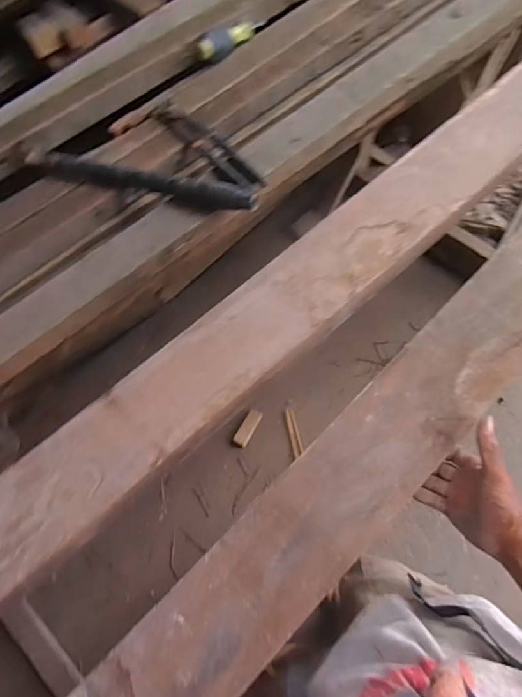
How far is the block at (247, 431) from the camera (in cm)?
133.6
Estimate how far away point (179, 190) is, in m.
0.60
